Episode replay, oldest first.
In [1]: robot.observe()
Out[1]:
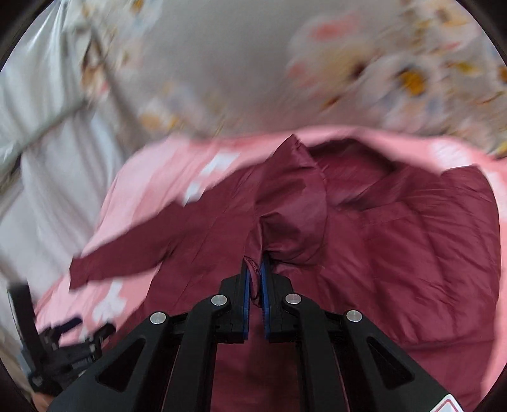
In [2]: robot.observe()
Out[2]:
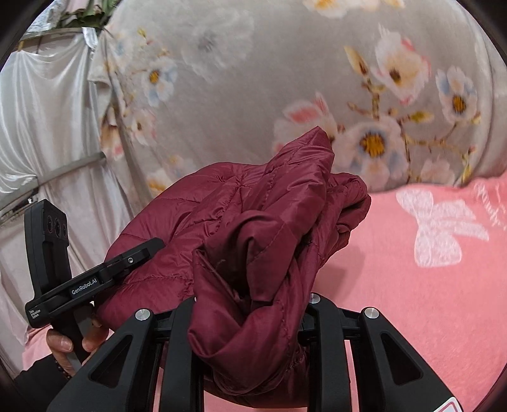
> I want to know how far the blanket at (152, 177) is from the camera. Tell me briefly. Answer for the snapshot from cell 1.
Somewhere near 19.2 inches.
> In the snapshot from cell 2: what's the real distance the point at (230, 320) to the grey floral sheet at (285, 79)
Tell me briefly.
Estimated: 17.5 inches.
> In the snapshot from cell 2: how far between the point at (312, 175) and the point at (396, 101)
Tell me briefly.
That's roughly 16.6 inches.
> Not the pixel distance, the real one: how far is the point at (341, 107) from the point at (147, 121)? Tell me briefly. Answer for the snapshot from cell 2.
Close to 23.5 inches.
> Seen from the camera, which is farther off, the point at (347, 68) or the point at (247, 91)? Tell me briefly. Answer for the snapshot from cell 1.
The point at (247, 91) is further.
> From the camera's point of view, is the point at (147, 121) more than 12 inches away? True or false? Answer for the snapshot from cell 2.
true
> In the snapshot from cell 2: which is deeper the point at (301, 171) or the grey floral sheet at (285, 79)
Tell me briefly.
The grey floral sheet at (285, 79) is the farther one.
